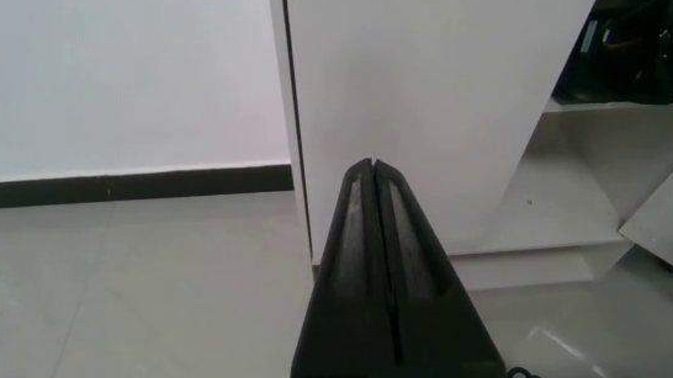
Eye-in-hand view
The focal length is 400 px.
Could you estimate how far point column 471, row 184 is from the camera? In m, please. ~0.407 m
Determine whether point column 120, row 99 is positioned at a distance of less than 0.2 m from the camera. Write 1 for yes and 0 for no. 0
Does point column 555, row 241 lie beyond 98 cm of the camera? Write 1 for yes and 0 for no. 0
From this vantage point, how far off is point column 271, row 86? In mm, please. ~570 mm
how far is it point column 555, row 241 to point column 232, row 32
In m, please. ~0.497 m
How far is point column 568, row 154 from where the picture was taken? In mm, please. ~596 mm
